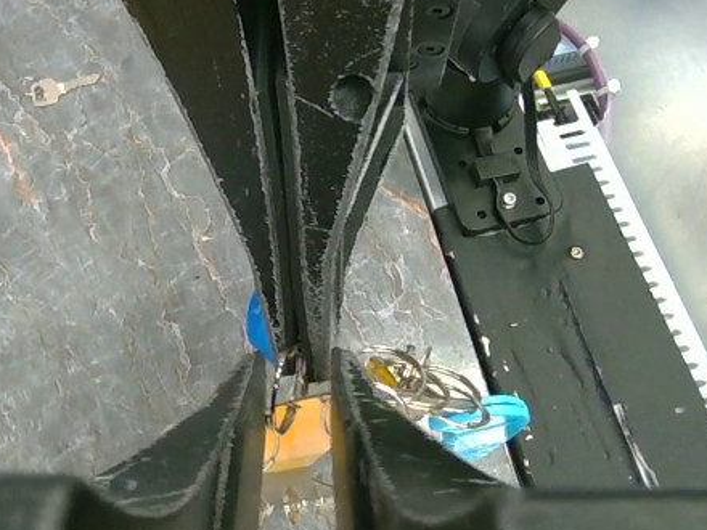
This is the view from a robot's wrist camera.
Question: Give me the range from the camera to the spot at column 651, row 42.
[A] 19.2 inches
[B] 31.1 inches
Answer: [A] 19.2 inches

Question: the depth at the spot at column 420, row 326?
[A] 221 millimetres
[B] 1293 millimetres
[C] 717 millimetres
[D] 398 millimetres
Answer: [D] 398 millimetres

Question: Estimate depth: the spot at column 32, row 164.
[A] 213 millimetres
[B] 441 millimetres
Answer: [B] 441 millimetres

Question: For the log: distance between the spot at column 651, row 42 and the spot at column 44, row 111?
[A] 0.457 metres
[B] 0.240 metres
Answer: [A] 0.457 metres

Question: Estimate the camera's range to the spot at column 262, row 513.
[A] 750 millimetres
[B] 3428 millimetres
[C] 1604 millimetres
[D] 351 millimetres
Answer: [D] 351 millimetres

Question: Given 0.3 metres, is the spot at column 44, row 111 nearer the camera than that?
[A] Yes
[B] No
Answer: [B] No

